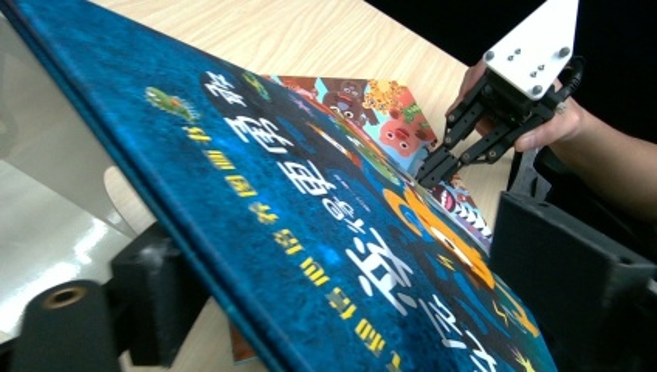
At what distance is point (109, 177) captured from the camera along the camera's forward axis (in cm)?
27.7

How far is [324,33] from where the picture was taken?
0.491 m

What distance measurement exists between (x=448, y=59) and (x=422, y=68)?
0.075 m

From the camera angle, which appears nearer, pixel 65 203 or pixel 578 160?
pixel 65 203

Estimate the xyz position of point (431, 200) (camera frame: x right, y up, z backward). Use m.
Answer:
(0.091, -0.013, -0.298)

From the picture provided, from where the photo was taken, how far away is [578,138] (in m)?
0.365

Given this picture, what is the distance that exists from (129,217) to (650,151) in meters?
0.558

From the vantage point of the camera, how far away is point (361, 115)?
371 mm

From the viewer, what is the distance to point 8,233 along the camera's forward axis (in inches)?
9.18

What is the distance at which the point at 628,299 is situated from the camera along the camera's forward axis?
0.064 m

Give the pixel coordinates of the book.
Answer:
(310, 233)

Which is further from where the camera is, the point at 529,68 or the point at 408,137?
the point at 408,137

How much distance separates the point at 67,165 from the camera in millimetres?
272

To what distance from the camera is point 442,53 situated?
0.565 meters

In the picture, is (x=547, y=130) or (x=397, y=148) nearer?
(x=547, y=130)

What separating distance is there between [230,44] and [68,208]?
0.261m

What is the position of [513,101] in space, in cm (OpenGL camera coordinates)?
(15.3, 7.0, -27.6)

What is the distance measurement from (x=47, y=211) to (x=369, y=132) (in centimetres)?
28.7
